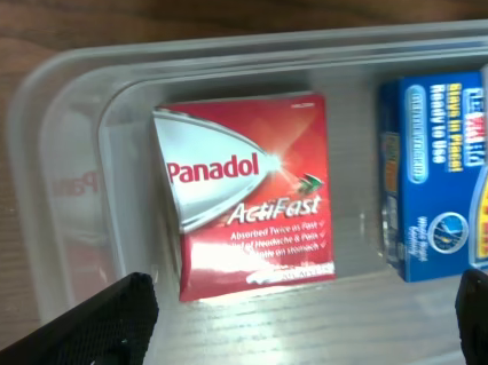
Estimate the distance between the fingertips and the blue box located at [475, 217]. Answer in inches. about 5.1 inches
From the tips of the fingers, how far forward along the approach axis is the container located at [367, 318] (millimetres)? about 86 millimetres
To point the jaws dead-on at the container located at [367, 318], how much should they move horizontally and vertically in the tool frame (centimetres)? right: 4.3 centimetres, then down: 11.0 centimetres
